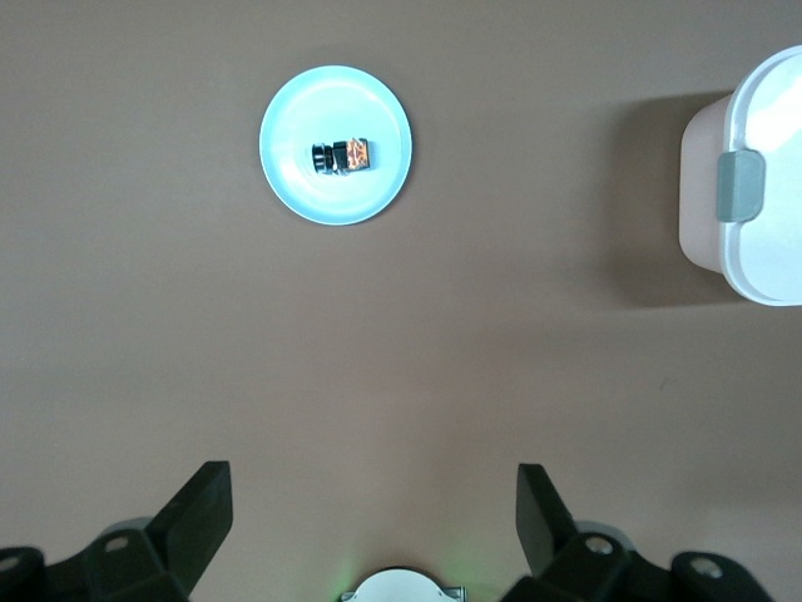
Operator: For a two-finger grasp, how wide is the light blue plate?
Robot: around 18.5cm
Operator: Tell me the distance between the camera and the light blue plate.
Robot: around 58.8cm
